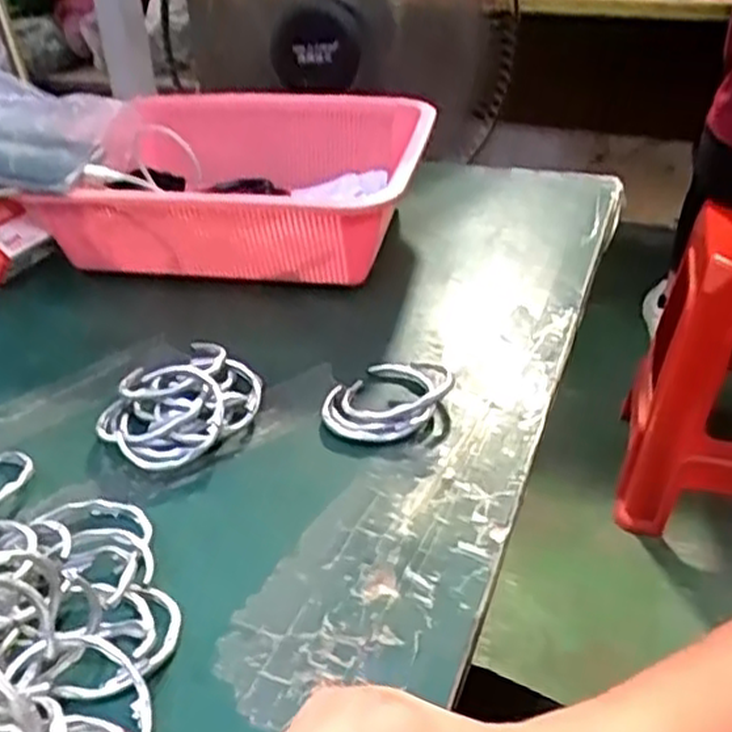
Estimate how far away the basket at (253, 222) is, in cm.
64.3
